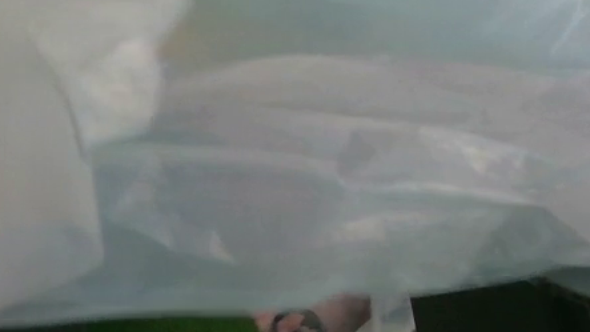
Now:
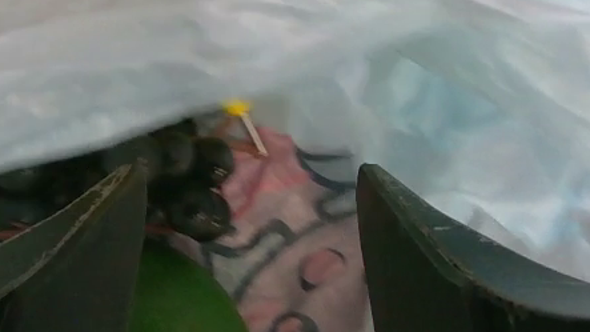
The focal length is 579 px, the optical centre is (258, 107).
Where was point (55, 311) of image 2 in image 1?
on the gripper
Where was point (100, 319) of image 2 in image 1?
on the gripper
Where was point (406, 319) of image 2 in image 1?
on the gripper
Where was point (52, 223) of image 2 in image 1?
on the gripper
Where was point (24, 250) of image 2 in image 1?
on the gripper
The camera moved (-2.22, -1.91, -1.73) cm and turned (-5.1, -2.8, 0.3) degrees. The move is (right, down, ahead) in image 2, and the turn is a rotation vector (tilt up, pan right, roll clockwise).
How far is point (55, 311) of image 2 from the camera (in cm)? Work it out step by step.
Same point in image 1: it moves with the camera, so can't triangulate
Depth ~ 8.1 cm
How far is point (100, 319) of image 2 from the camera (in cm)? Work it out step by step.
Same point in image 1: it moves with the camera, so can't triangulate
Depth ~ 10.3 cm
